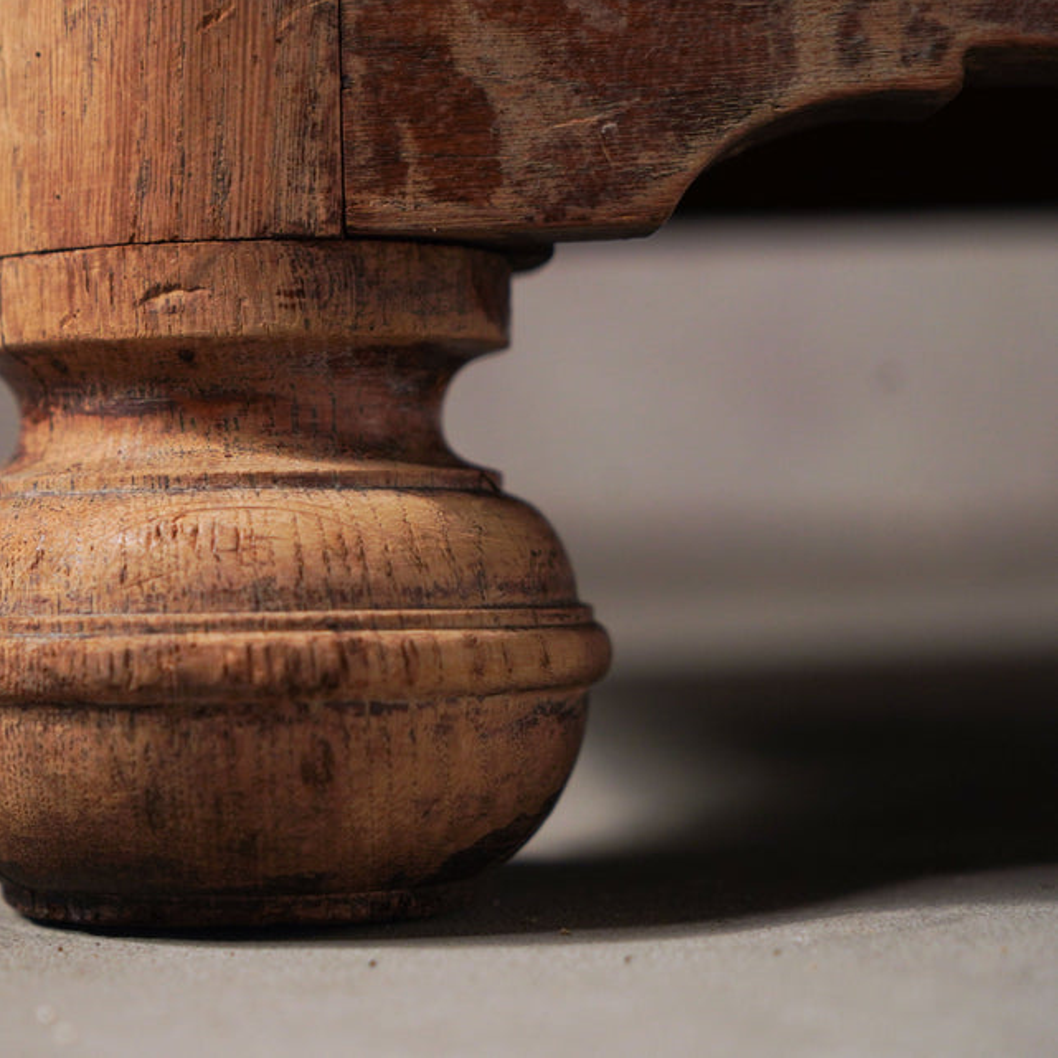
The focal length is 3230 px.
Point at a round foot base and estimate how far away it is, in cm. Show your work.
Position in the image: (230, 908)
Edges: (18, 911), (462, 897)
Span in the image = sqrt((462 - 18)^2 + (911 - 897)^2) = 444 px
Physical span: about 6.9 cm
Depth = focal length * physical span / span in the image = 3230 * 6.9 / 444 = 50.2 cm
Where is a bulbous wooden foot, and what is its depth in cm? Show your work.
Position in the image: (235, 595)
Edges: (198, 921), (271, 241)
Span in the image = sqrt((271 - 198)^2 + (921 - 241)^2) = 684 px
Physical span: about 10.6 cm
Depth = focal length * physical span / span in the image = 3230 * 10.6 / 684 = 50.1 cm
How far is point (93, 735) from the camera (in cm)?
48.8
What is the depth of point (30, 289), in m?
0.515
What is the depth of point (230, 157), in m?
0.500
